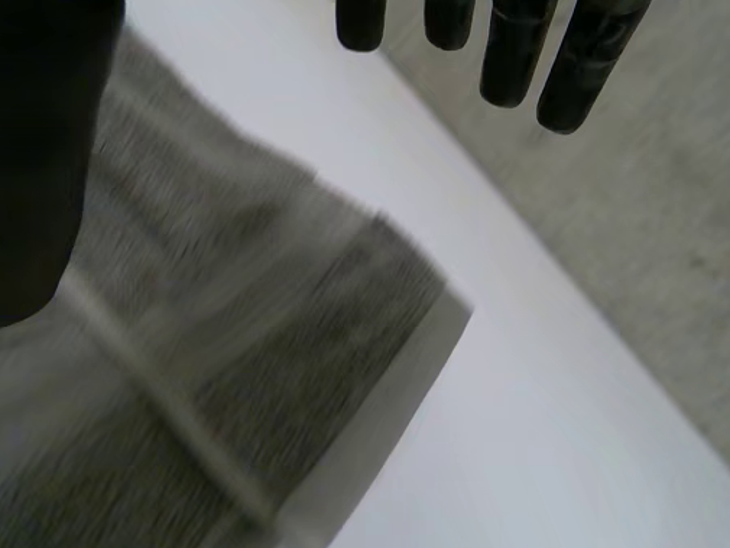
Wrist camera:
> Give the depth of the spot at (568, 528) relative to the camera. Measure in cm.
36.9
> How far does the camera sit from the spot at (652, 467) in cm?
48.0
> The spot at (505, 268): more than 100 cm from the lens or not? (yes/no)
No.
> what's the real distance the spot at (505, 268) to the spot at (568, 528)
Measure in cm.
24.2
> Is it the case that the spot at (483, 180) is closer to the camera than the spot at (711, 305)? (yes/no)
No.
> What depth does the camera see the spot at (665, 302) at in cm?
59.0
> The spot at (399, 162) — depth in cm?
54.6
